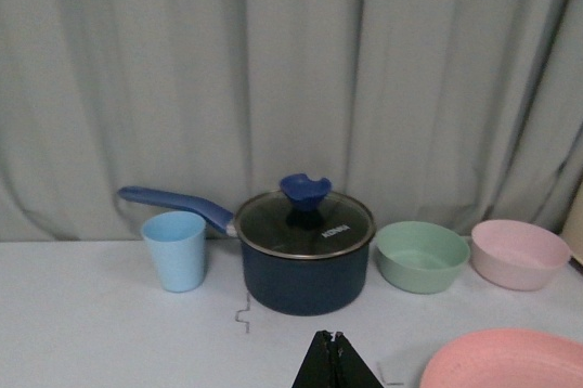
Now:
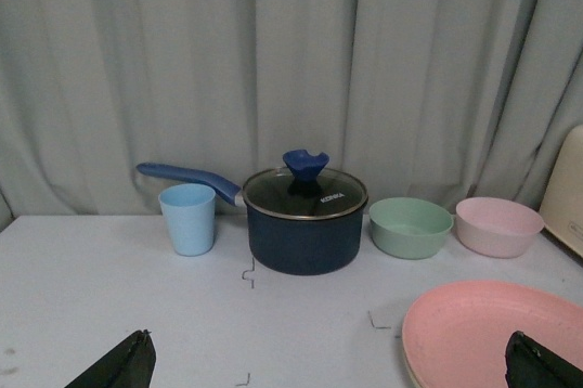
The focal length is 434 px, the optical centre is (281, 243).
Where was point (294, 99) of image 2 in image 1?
[291, 116]
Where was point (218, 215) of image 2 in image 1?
[209, 241]
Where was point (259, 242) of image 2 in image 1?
[255, 279]
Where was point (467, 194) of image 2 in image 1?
[483, 215]
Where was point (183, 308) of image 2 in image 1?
[169, 360]
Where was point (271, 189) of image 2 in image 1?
[267, 219]
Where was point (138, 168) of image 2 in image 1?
[119, 193]
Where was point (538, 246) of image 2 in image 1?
[563, 277]
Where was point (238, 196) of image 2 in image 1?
[231, 226]
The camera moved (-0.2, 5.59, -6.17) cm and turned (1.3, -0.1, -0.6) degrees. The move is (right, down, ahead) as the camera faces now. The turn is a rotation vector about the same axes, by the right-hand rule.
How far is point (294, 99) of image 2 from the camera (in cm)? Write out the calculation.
In image 1: (291, 116)
Lens distortion: small
Corrected for the turn = (291, 116) rotated by (-1.3, 0.1, 0.6) degrees = (293, 127)
Parallax in y = 127 - 99 = 28 px
Pixels from centre = 127 - 243 = -116 px
Depth = (focal length * move down - pixels from centre * move ahead) / parallax = (434 * 5.59 - (-116) * (-6.17)) / 28 = (2426.06 - 715.72) / 28 = 1710.34 / 28 = 61.1 cm
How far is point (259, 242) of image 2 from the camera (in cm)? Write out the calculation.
In image 1: (255, 279)
Lens distortion: small
Corrected for the turn = (255, 279) rotated by (-1.3, 0.1, 0.6) degrees = (255, 289)
Parallax in y = 289 - 242 = 47 px
Pixels from centre = 289 - 243 = 46 px
Depth = (focal length * move down - pixels from centre * move ahead) / parallax = (434 * 5.59 - 46 * (-6.17)) / 47 = (2426.06 - (-283.82)) / 47 = 2709.88 / 47 = 57.7 cm
